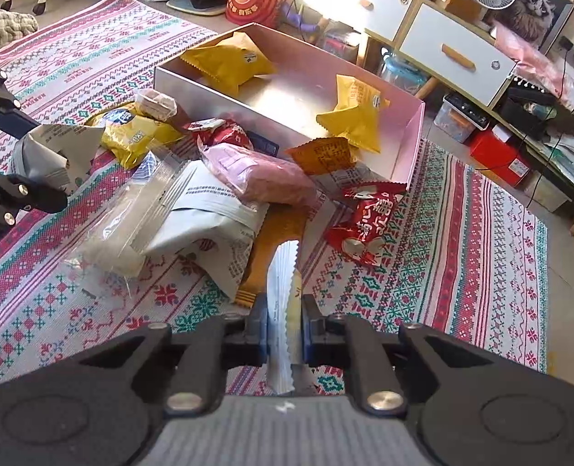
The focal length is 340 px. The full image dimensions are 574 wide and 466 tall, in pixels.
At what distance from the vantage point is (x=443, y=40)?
2.886ft

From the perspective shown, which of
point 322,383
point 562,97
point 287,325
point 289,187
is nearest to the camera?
point 287,325

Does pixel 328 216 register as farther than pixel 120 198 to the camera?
Yes

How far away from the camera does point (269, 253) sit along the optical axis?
22.5 cm

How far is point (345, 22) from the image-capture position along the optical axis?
1.010 m

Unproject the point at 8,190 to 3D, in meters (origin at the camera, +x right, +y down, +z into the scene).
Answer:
(-0.145, -0.021, 0.132)

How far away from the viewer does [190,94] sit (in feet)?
0.900

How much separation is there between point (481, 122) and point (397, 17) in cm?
46.2

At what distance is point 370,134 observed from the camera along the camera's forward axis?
0.319 meters

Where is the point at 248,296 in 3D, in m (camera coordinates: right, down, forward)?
(-0.024, 0.040, 0.211)

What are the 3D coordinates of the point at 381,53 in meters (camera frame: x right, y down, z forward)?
(0.370, -0.694, 1.148)

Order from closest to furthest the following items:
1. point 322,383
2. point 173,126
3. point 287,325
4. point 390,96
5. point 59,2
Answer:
point 287,325 → point 322,383 → point 173,126 → point 390,96 → point 59,2

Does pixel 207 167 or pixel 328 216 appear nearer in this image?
pixel 207 167

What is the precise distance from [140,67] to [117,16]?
0.608ft

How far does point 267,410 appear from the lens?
55mm

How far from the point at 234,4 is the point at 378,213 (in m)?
1.328

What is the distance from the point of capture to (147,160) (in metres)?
0.225

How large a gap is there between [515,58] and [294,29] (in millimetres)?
837

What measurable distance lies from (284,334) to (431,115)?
4.181ft

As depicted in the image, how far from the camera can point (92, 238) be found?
18.0 cm

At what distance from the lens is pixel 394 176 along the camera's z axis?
323 mm

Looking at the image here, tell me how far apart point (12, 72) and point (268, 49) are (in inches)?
13.45

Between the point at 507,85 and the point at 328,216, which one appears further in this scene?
the point at 507,85
